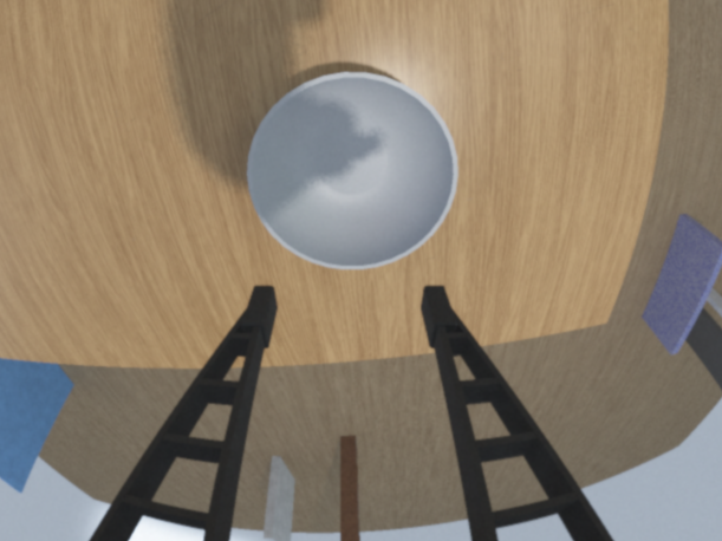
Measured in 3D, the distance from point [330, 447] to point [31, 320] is 2.118 m.
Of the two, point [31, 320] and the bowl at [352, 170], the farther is point [31, 320].
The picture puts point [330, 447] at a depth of 2.135 m.
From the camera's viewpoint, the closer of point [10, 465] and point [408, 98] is point [408, 98].
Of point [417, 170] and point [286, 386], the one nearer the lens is point [417, 170].
